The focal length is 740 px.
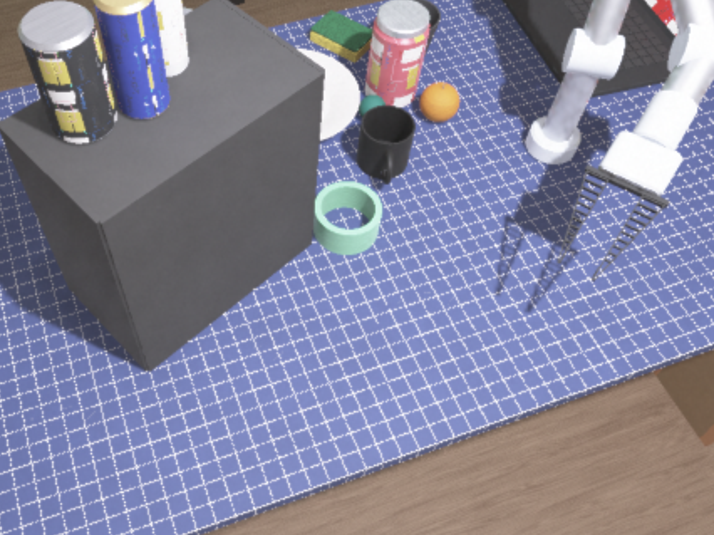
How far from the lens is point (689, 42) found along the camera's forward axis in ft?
2.929

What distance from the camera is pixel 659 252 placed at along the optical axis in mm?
1100

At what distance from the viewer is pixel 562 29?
4.385 feet

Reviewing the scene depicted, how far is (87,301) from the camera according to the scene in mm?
919

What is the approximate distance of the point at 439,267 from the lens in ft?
3.443

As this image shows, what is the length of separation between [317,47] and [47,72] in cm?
71.7

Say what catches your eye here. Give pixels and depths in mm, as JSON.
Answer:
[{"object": "can", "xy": [133, 46], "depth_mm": 648}, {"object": "mug", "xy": [384, 129], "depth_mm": 1148}, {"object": "jar", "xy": [398, 51], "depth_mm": 1108}]

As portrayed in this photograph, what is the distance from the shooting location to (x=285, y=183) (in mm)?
876

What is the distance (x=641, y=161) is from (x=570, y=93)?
0.754 feet

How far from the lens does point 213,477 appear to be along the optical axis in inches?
33.56

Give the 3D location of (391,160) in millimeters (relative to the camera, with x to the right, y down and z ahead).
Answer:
(45, -152, 1063)

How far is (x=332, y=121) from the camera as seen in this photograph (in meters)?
1.170

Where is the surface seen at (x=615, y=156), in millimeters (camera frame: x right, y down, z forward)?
(293, -127, 890)
